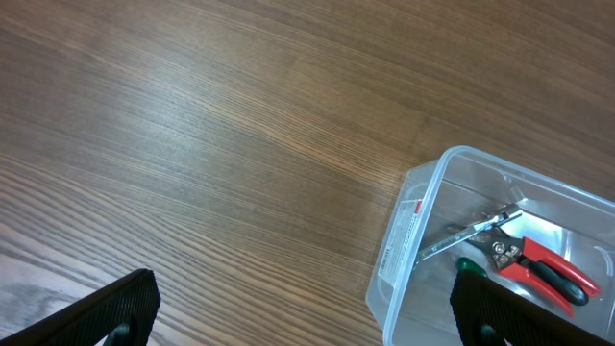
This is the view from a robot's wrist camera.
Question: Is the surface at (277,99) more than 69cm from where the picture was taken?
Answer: No.

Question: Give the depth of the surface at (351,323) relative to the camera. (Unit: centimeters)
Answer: 33.8cm or so.

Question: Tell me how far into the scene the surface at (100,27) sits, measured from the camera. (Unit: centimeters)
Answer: 33.6cm or so.

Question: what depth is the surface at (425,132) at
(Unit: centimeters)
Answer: Depth: 36.2cm.

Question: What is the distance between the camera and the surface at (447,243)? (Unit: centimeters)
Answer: It's about 34.7cm away.

